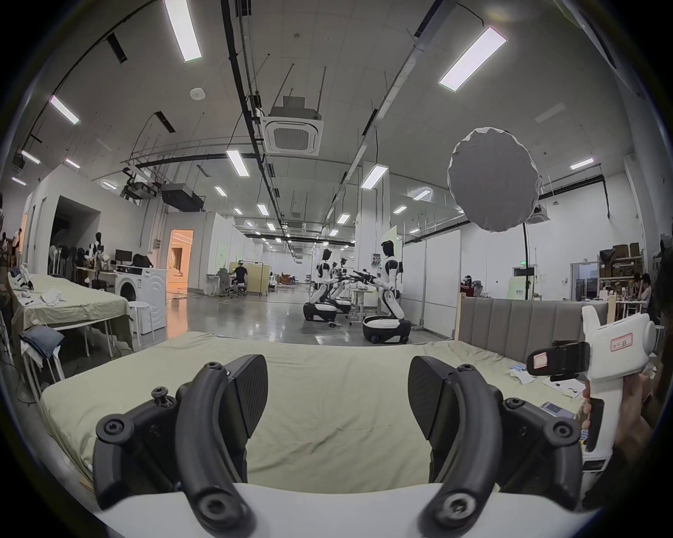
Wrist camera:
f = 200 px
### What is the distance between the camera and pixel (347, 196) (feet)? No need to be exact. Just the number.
25

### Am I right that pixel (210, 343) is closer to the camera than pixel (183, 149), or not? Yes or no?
Yes.

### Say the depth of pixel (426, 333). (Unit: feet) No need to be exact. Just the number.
11

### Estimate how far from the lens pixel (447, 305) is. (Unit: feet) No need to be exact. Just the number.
10

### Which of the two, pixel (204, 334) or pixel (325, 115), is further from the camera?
pixel (325, 115)

